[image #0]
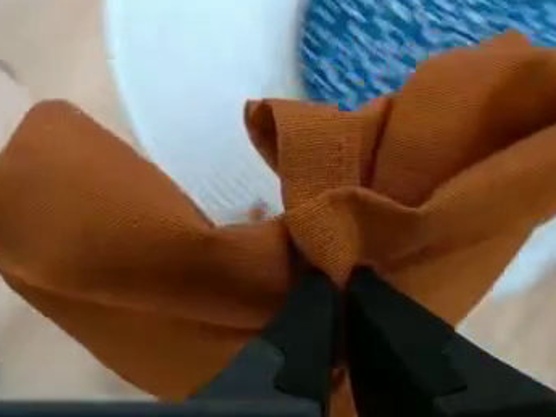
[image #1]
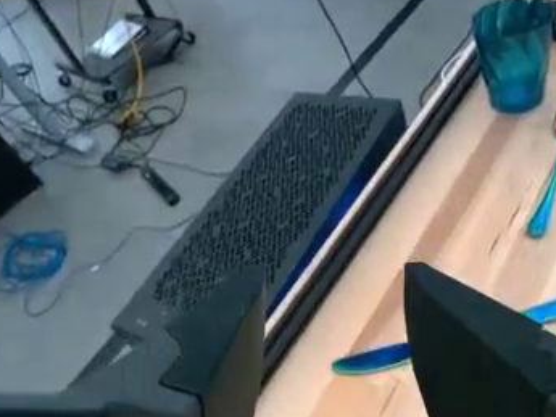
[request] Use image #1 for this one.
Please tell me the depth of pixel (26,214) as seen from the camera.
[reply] Close to 2214 millimeters.
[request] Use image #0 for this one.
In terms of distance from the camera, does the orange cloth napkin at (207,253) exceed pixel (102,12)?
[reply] no
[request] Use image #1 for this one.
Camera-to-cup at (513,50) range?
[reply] It's about 571 millimeters away.
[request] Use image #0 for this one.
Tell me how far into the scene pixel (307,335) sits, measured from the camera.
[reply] 73 millimeters.
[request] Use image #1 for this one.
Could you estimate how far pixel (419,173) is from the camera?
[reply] It's about 608 millimeters away.
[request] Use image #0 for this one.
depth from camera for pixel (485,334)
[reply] It's roughly 345 millimeters from the lens.
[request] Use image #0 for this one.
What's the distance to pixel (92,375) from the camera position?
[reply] I'd say 295 millimeters.
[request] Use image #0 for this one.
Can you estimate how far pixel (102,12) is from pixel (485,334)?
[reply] About 315 millimeters apart.
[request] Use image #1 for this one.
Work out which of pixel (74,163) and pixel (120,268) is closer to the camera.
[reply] Going with pixel (120,268).
